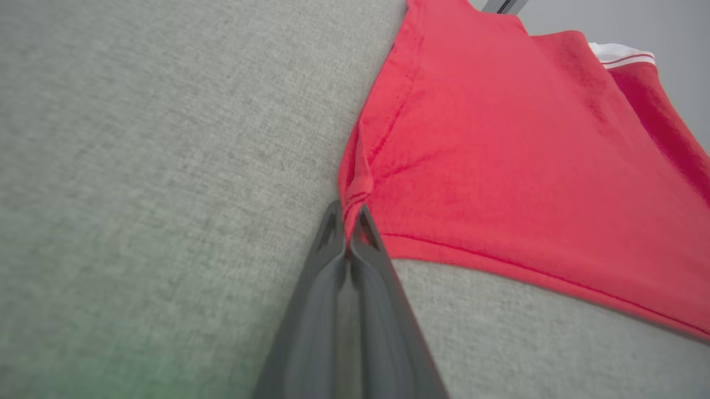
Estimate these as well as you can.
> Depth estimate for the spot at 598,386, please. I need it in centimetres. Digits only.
10.1
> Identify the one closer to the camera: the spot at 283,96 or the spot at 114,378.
spot at 114,378
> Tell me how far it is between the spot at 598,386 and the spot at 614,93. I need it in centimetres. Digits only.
22.4
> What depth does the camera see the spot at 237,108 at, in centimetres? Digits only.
10.3
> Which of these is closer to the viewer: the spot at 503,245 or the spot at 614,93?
spot at 503,245
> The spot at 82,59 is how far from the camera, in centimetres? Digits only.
9.2
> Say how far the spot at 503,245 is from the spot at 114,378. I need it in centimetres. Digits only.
13.2
